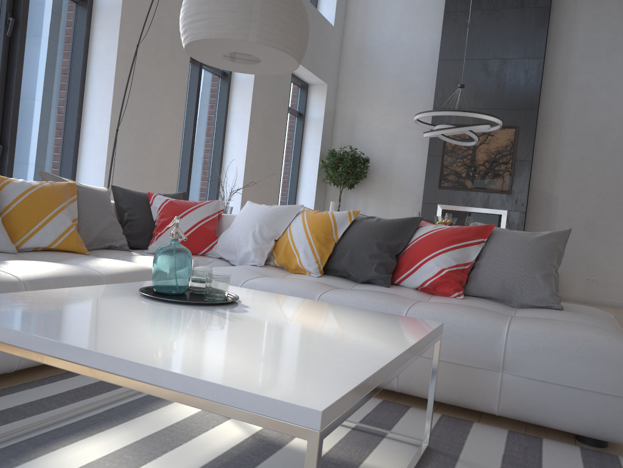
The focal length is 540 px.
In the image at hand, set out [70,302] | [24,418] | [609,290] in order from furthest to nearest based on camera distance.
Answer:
[609,290] > [24,418] > [70,302]

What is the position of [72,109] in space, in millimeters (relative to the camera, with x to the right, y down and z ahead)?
(-2135, -1112, 4824)

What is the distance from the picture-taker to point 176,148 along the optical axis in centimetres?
557

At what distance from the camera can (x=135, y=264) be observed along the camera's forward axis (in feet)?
8.86

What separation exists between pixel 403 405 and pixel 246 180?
196 inches

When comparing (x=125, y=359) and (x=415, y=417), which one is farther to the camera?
(x=415, y=417)

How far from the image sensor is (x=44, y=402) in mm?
1885

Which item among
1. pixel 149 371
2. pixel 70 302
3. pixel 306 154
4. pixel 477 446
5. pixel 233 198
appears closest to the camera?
pixel 149 371

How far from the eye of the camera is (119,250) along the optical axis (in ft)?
10.9

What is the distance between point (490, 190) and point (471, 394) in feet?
20.4

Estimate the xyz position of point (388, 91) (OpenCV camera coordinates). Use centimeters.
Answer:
(127, -236, 893)

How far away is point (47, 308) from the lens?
1390mm

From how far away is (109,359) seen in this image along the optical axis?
1038mm

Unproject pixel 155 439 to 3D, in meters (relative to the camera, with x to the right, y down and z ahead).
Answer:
(-0.49, 0.64, 1.69)

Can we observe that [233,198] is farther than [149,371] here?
Yes

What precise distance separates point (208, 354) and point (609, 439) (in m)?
1.66

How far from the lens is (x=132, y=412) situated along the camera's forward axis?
6.17ft

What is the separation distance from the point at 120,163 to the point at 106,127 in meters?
0.33

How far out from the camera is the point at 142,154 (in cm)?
512

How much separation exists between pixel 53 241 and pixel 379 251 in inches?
67.5

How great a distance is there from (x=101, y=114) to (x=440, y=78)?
17.6 feet

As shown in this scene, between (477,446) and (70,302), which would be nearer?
(70,302)

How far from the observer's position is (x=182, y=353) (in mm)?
1110
